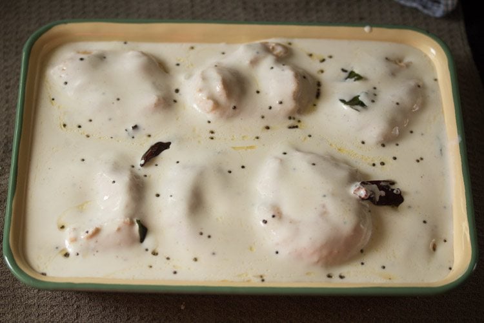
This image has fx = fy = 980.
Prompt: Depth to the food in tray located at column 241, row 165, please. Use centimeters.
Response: 75.7 cm

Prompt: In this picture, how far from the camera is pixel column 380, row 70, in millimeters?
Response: 796 mm

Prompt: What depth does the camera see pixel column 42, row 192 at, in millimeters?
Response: 746 mm

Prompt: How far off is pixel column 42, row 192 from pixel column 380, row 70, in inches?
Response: 11.3 in

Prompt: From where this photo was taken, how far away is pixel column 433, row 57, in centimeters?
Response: 81.1 cm

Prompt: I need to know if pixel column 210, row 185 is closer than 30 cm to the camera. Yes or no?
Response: no

